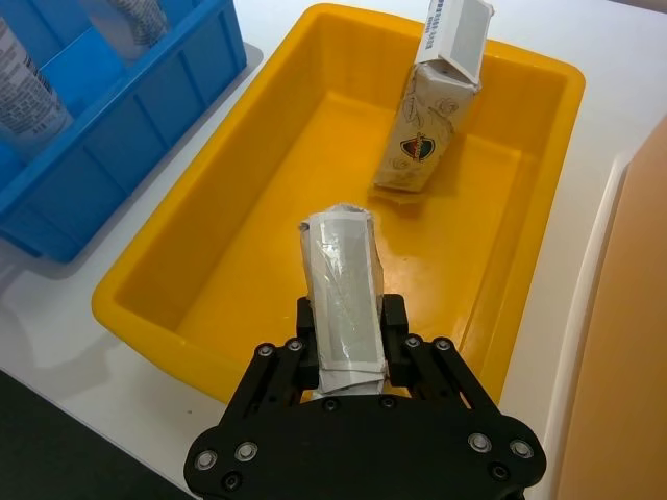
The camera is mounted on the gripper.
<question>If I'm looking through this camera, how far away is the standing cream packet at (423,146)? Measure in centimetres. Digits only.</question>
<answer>23.1</answer>
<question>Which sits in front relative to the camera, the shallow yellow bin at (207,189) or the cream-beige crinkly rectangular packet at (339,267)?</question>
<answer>cream-beige crinkly rectangular packet</answer>
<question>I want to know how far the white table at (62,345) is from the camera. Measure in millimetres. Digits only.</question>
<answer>250</answer>
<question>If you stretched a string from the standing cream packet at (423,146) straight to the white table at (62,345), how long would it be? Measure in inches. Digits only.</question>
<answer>9.8</answer>
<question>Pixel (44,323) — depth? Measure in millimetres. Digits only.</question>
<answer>257</answer>
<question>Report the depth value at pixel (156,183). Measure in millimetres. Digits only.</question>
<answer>303</answer>
